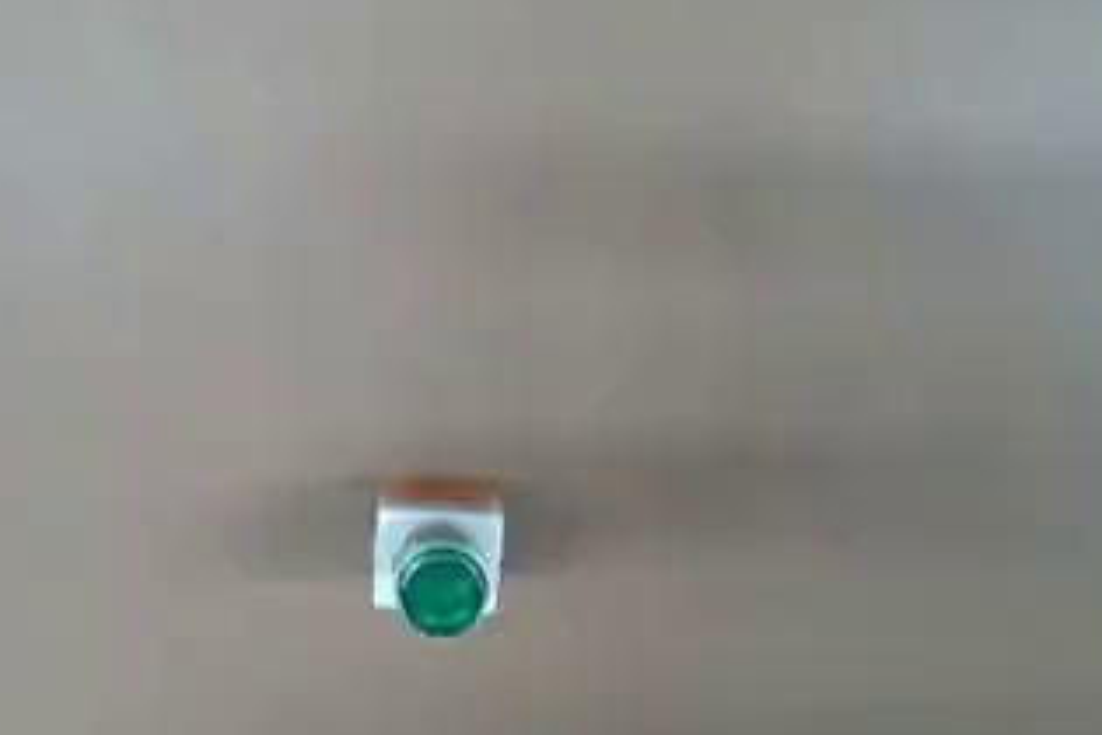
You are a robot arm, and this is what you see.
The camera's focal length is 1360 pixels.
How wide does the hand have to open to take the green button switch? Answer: 0.025 m
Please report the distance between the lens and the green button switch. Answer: 0.378 m
